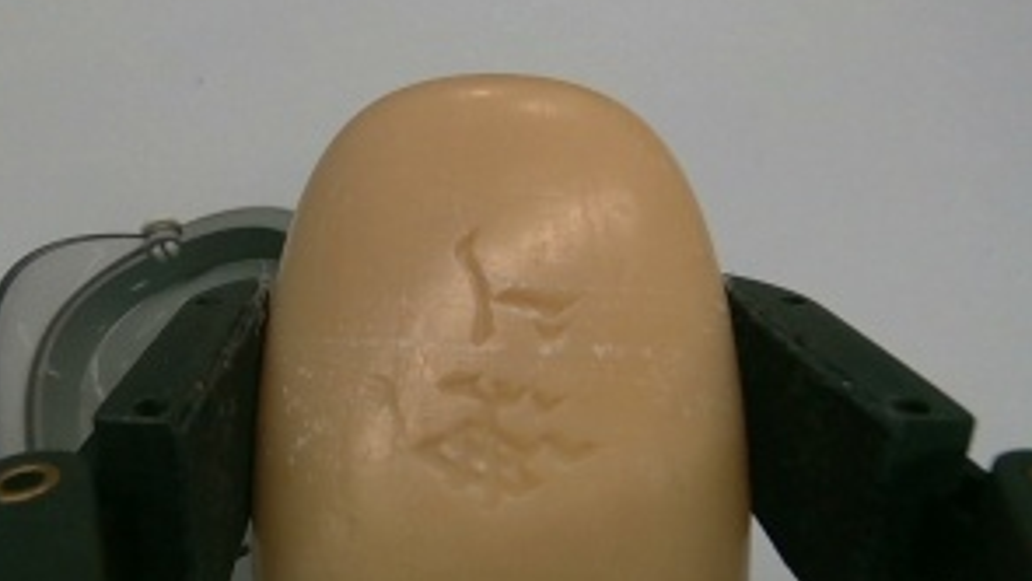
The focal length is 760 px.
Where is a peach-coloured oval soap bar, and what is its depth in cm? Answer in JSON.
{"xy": [505, 498], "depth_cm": 7.4}
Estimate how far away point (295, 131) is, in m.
0.278
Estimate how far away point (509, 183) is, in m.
0.087
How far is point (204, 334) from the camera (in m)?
0.083
